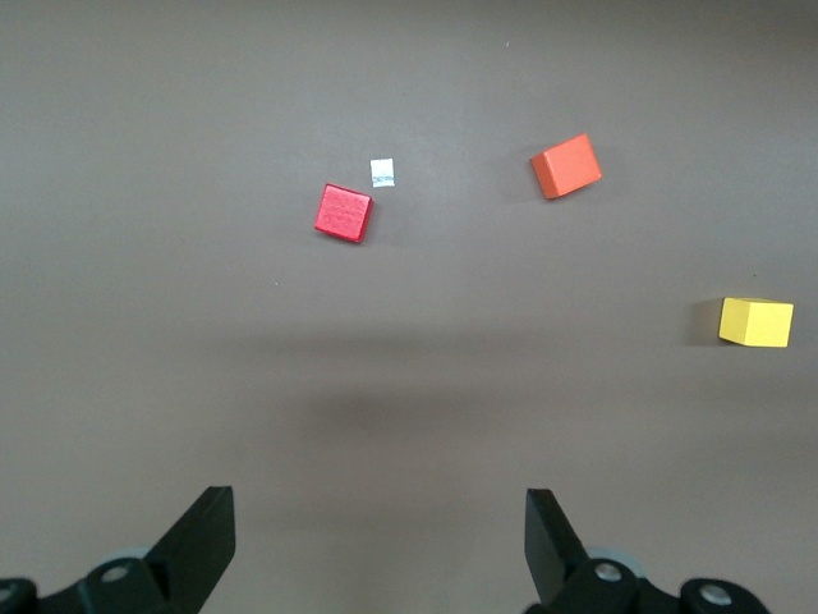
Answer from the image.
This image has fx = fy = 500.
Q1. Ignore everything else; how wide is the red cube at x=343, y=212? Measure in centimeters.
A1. About 5 cm across.

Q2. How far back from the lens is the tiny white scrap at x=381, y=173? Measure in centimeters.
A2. Its depth is about 55 cm.

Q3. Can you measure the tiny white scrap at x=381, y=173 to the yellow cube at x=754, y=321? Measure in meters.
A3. approx 0.44 m

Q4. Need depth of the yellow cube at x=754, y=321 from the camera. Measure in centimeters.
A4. 54 cm, roughly.

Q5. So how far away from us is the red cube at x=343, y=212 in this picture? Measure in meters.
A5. Approximately 0.52 m.

